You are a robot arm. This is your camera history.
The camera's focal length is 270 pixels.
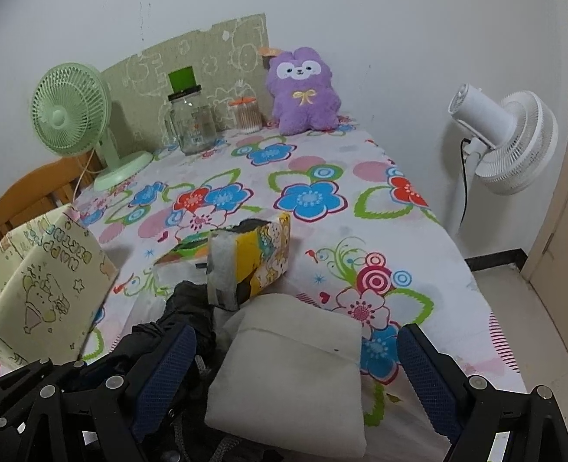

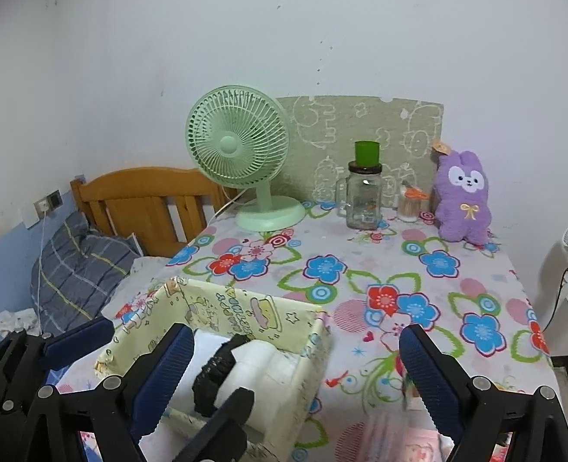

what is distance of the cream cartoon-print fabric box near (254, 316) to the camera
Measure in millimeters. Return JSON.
{"answer_mm": 280}

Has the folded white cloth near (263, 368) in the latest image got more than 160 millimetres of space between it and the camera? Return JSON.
{"answer": true}

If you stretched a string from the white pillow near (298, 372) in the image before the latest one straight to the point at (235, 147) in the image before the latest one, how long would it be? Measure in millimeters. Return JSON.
{"answer_mm": 463}

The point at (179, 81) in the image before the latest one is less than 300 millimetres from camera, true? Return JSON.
{"answer": false}

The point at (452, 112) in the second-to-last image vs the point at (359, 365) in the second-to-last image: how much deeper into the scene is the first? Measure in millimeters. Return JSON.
{"answer_mm": 350}

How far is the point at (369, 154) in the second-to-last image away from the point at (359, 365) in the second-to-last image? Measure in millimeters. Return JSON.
{"answer_mm": 321}

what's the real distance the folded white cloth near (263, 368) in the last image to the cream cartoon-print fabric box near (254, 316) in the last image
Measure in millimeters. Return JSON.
{"answer_mm": 61}

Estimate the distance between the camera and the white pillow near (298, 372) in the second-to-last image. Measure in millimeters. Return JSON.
{"answer_mm": 110}

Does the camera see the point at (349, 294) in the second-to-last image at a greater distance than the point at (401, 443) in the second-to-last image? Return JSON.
{"answer": true}

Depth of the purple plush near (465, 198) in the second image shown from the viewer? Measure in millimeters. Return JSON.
{"answer_mm": 465}

